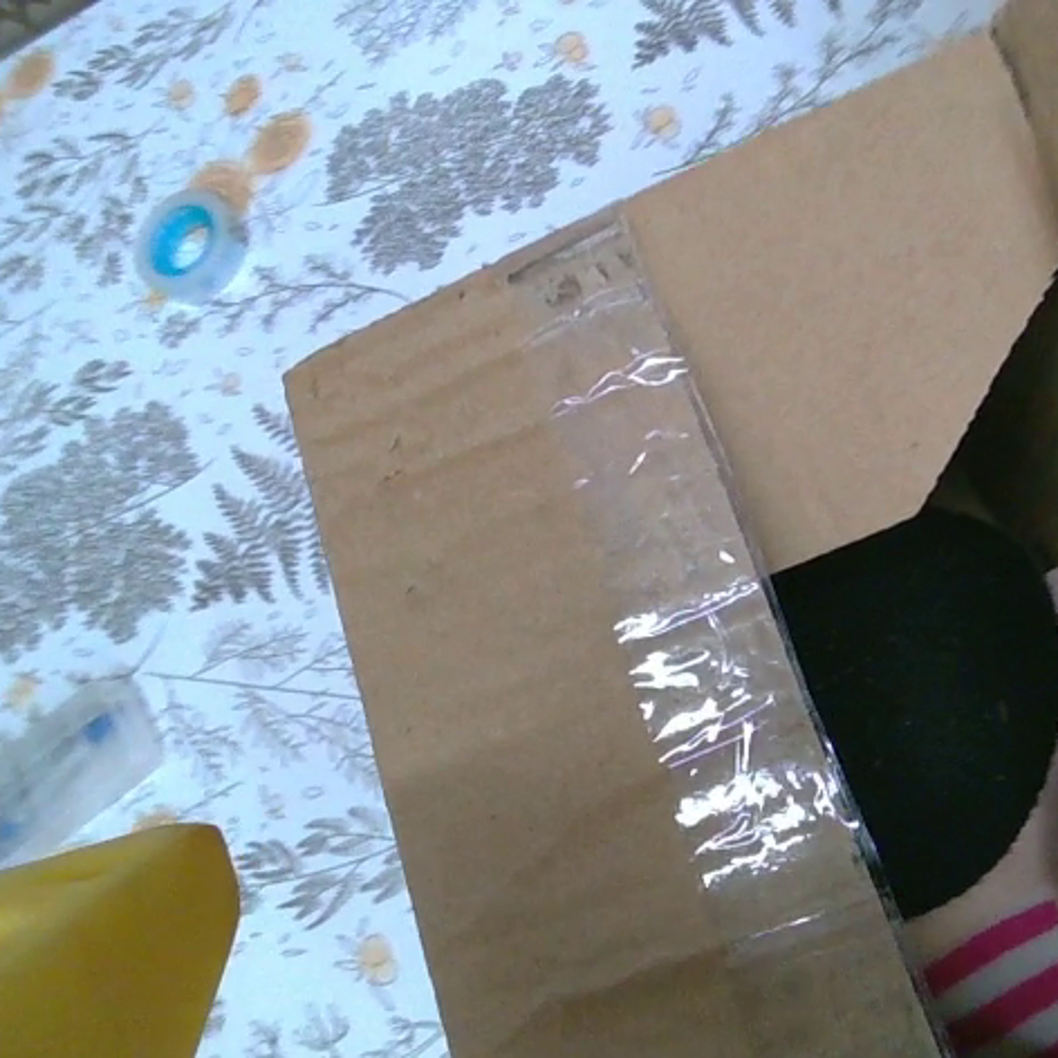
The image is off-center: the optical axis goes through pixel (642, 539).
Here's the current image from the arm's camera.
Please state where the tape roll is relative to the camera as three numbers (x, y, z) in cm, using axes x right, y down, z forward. (-20.2, -13.8, 39.1)
